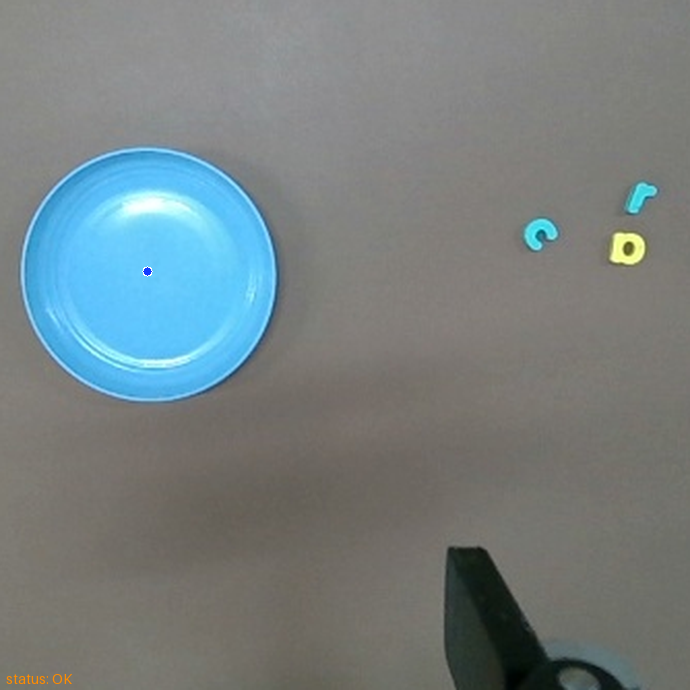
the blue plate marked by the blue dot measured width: 201 millimetres
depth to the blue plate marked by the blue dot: 637 millimetres
